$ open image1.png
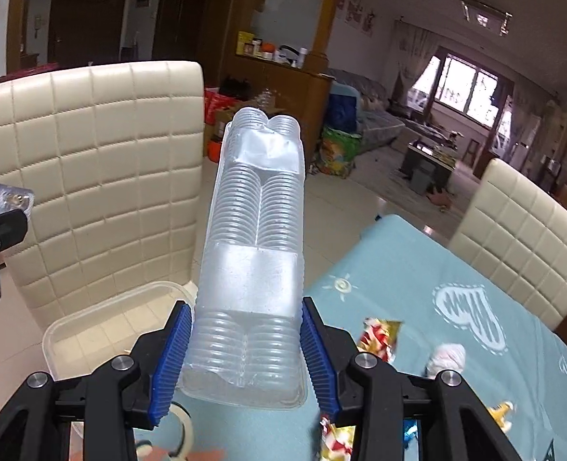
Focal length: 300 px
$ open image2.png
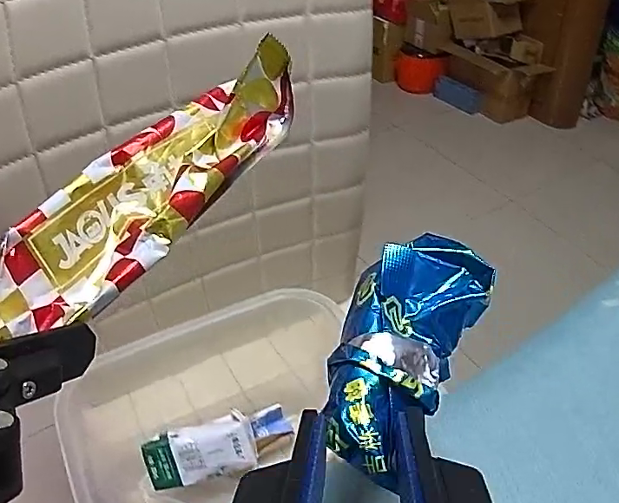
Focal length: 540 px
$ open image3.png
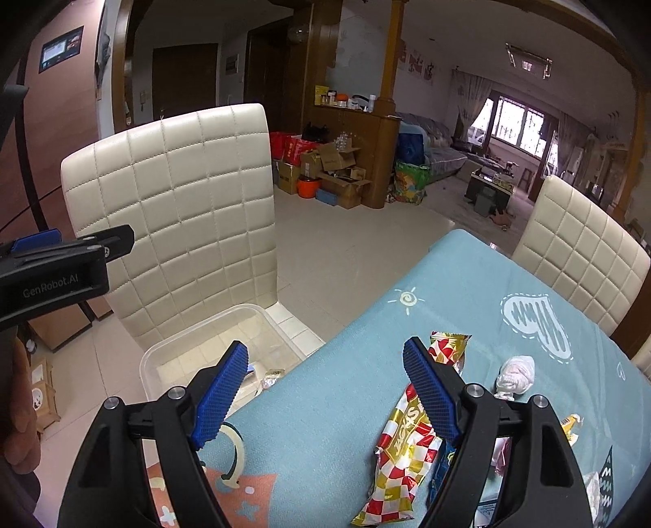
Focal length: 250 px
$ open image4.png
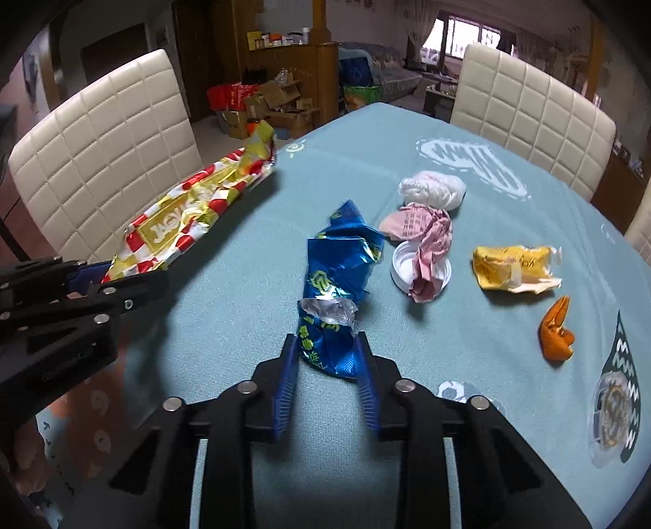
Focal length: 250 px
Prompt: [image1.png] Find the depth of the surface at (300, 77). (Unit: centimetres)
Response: 201.1 centimetres.

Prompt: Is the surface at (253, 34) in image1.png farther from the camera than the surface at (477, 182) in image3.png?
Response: No.

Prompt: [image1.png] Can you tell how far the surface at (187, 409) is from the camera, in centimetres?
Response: 20.4 centimetres.

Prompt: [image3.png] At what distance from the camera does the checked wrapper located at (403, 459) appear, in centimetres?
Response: 15.6 centimetres.

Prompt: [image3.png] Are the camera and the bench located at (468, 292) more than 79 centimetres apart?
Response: No.

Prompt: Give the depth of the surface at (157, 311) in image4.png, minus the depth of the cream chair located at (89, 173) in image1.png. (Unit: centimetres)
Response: -23.0 centimetres.

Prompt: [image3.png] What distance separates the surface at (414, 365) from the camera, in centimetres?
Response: 10.1 centimetres.

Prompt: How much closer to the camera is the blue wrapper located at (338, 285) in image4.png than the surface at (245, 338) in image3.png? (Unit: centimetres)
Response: 47.0 centimetres.

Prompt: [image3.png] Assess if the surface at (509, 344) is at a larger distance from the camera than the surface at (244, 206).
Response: No.

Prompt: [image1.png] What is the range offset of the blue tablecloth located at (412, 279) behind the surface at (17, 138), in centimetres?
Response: 16.8 centimetres.

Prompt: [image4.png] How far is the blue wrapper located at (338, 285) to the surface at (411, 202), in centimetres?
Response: 10.9 centimetres.

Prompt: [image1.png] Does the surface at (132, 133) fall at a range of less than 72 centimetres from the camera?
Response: Yes.

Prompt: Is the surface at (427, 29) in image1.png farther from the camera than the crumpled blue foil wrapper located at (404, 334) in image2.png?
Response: Yes.

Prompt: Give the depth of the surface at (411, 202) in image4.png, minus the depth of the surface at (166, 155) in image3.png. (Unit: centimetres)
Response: -13.0 centimetres.

